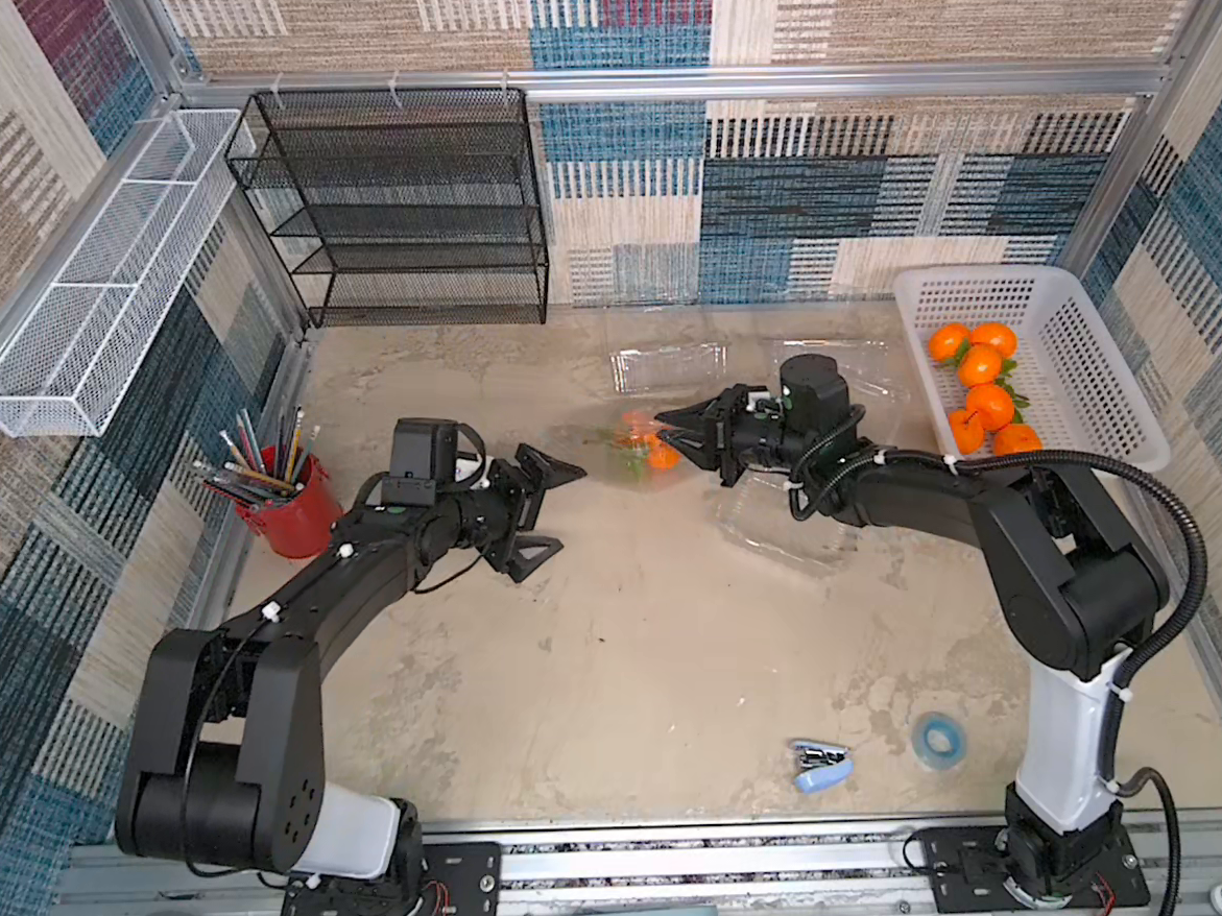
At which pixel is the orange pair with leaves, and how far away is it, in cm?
(951, 341), 110.9 cm
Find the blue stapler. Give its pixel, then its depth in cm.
(821, 767), 79.9 cm
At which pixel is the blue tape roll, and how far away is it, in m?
(938, 741), 0.830 m
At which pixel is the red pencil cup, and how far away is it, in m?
(283, 487), 0.931 m
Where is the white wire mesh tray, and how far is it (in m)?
(70, 366), 0.717 m
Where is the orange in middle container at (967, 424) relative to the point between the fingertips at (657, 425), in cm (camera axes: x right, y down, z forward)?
40.3, 0.4, 10.9
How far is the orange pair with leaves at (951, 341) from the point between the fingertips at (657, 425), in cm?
46.8
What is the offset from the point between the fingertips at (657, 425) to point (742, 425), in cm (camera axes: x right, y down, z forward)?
9.0, -0.3, -6.6
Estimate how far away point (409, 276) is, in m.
1.218
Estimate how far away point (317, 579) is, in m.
0.558
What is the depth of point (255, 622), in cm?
49.8
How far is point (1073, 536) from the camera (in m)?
0.590
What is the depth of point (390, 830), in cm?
64.2
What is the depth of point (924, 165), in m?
1.090
